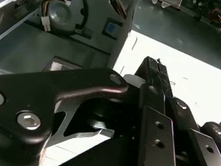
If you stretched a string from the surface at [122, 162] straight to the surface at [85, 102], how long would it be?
about 0.038m

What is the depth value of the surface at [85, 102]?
about 0.110m

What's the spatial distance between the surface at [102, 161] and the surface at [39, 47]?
about 0.278m

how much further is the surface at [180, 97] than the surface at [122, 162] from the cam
about 0.143m

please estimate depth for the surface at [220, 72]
about 0.206m

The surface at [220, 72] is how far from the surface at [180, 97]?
about 0.040m

